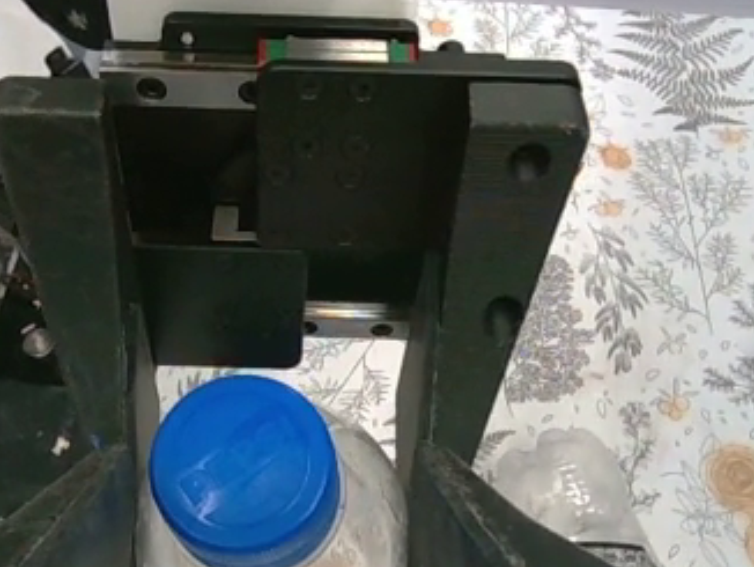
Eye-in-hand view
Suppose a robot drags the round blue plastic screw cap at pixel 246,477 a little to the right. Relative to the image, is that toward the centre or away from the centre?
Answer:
toward the centre
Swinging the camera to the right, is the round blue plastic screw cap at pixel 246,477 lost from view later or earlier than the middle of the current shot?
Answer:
earlier
